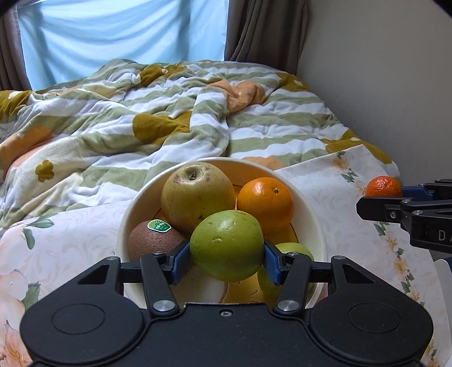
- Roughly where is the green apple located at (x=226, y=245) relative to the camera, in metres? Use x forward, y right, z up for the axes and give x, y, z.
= (0.120, 0.000, -0.028)
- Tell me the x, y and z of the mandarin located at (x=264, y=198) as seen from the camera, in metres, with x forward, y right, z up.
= (0.194, 0.035, -0.001)
